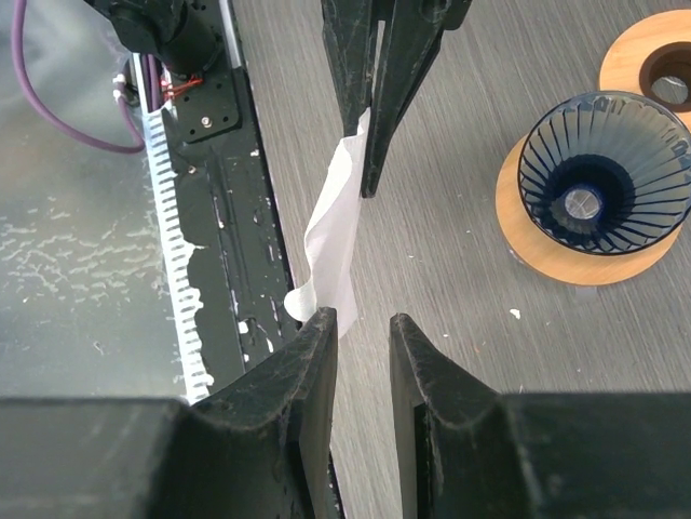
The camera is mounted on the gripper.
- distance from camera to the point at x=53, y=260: 21.3 inches.
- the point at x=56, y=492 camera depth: 1.2 inches.
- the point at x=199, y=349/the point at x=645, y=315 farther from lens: The point at x=199, y=349.
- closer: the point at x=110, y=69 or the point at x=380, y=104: The point at x=380, y=104.
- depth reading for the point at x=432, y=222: 16.8 inches.
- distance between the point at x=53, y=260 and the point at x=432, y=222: 16.8 inches.
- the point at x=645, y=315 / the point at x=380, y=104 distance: 12.5 inches.
